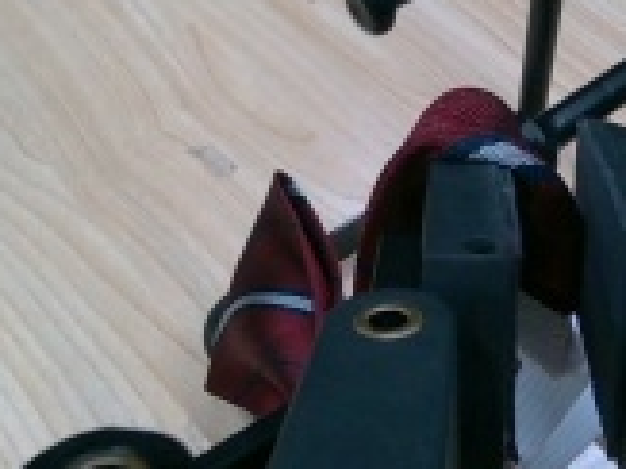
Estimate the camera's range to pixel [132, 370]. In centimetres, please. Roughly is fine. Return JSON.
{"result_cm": 32}

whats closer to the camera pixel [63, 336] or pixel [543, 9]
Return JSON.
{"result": "pixel [543, 9]"}

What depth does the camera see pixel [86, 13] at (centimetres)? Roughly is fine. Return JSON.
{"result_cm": 43}

